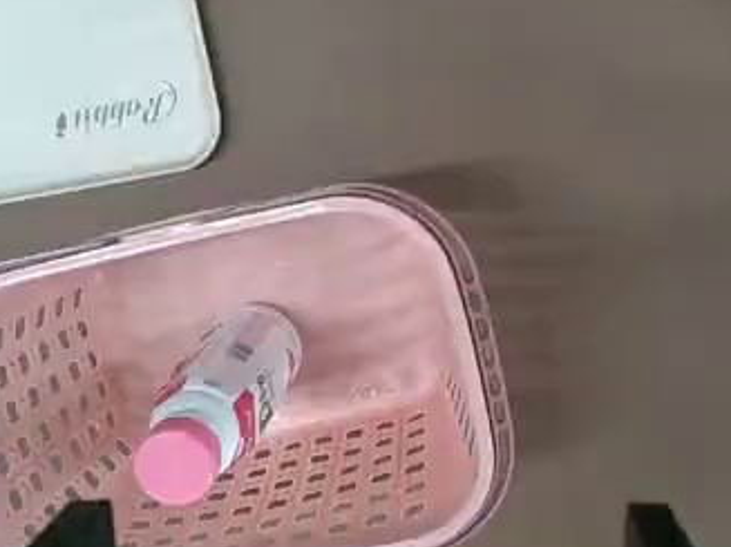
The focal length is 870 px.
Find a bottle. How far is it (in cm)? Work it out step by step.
Pixel: (211, 411)
Opposite edges: (174, 373), (257, 437)
Apparent size = √((257 − 174)² + (437 − 373)²) = 105 px
True size ≈ 5.6 cm
Depth = focal length × true size / apparent size = 870 × 5.6 / 105 = 46.4 cm
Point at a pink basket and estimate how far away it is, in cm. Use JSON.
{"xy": [43, 358], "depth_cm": 54.0}
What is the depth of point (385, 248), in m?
0.60
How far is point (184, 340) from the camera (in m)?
0.61
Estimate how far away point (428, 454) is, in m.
0.53
